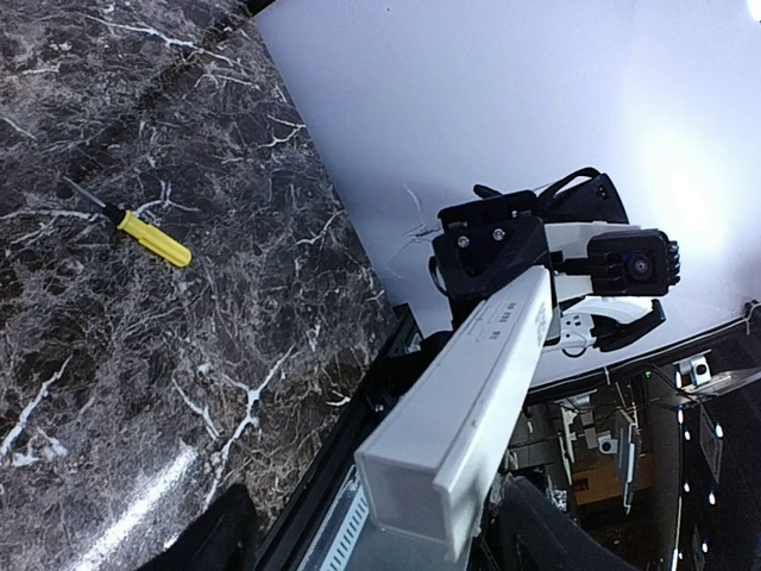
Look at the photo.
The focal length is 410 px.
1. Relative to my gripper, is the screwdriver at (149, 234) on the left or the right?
left
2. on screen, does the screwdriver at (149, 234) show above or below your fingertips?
above
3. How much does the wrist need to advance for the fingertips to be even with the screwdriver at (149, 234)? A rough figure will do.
25 cm
